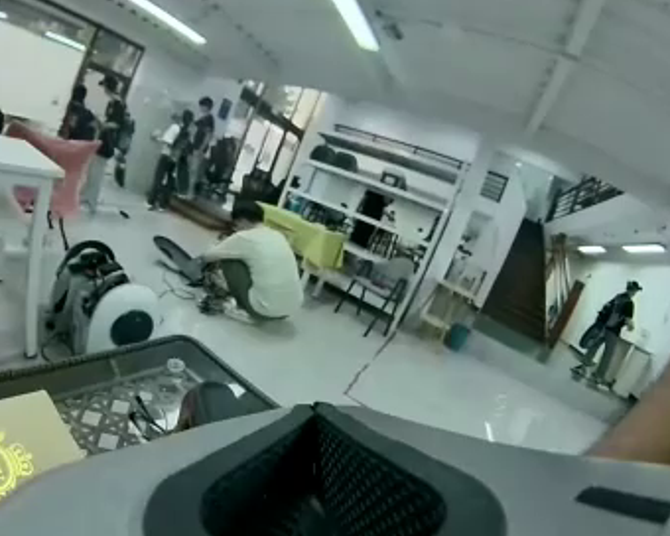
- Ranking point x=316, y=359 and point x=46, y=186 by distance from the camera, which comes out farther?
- point x=316, y=359
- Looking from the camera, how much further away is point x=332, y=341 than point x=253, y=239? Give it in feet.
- approx. 1.4 ft
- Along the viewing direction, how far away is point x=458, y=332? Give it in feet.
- approx. 10.7 ft
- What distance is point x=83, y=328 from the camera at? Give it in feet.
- approx. 3.1 ft
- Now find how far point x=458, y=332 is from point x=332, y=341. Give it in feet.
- approx. 5.5 ft
